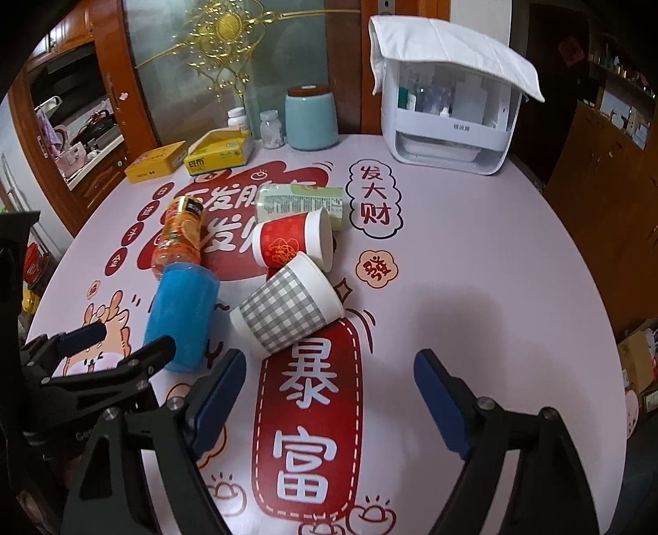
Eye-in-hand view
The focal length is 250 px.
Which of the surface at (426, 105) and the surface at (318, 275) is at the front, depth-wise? the surface at (318, 275)
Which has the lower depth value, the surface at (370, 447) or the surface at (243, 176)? the surface at (370, 447)
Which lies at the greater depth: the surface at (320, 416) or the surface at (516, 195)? the surface at (516, 195)
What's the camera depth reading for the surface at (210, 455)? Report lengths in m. 0.173 metres
